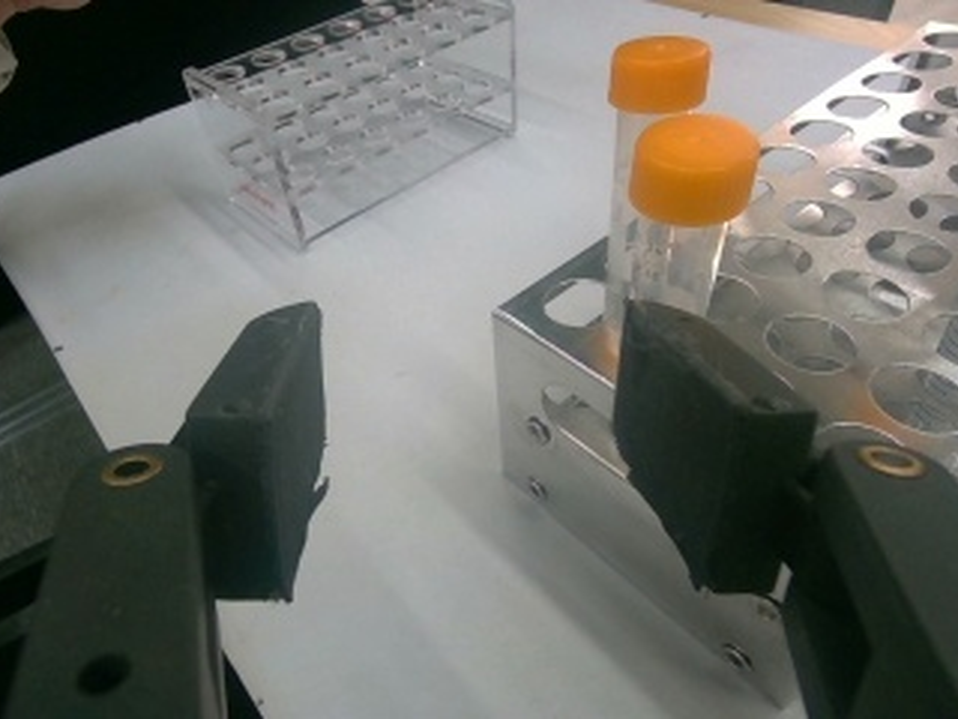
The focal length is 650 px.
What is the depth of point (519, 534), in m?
0.204
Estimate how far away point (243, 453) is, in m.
0.074
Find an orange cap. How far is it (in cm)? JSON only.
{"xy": [660, 64], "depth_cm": 13.7}
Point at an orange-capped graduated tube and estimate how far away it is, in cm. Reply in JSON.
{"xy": [696, 160], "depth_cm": 11.0}
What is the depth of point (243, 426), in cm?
7.4
